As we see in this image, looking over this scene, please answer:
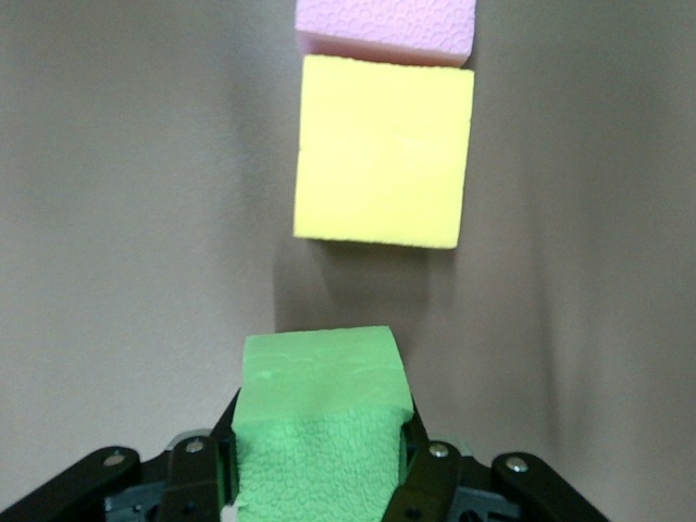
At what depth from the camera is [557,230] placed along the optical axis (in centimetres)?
21.2

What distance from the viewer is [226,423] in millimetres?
133

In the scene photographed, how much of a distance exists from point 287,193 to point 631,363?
202 mm

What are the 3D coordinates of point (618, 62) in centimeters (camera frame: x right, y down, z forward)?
(13.1, -10.0, 20.5)

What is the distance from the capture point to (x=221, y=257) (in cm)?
20.4

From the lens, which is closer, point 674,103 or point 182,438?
point 182,438

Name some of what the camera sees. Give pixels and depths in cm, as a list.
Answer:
- green block (322, 420): 12.8 cm

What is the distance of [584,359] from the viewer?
0.222 meters

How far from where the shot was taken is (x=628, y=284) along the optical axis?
0.218 m

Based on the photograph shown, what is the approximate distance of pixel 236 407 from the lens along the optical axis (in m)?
0.130

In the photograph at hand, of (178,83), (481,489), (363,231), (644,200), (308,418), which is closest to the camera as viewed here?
(481,489)

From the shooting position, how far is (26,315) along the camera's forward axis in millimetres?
201

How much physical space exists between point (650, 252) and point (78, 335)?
0.958 ft

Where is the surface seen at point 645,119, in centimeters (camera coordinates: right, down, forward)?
(14.7, -7.3, 20.9)

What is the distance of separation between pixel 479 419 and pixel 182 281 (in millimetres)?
168

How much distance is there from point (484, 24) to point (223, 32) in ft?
0.401

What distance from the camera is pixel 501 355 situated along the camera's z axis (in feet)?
0.715

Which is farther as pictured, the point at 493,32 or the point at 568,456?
the point at 568,456
